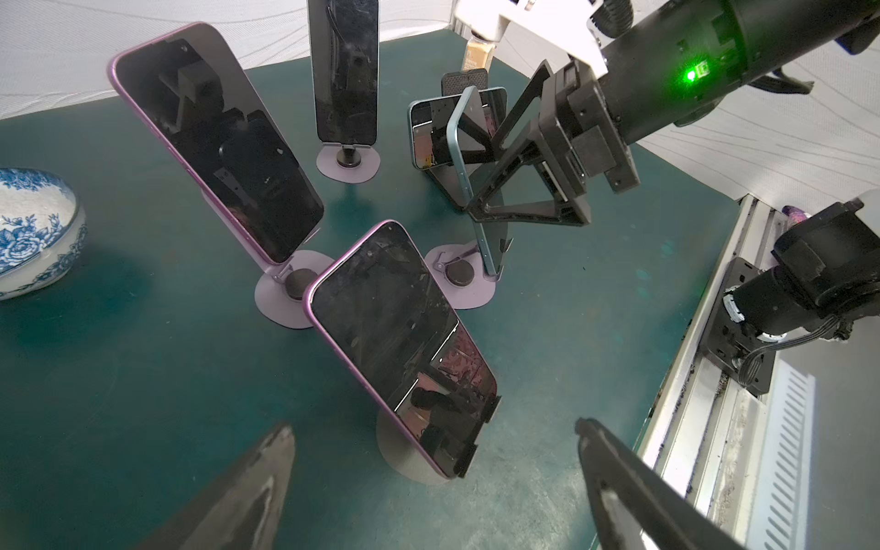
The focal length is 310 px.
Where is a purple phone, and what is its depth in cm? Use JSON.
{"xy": [380, 310], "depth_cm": 16.6}
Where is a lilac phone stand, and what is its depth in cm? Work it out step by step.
Pixel: (349, 165)
Endpoints: (316, 162), (379, 166)
Size in pixels = √((379 - 316)² + (166 - 162)²) = 63 px
Actual size ≈ 8.5 cm
Distance from the camera = focal length · actual size / size in pixels = 310 · 8.5 / 63 = 41.8 cm
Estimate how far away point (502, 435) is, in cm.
26.8
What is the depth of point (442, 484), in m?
0.241
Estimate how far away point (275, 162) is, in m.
0.239
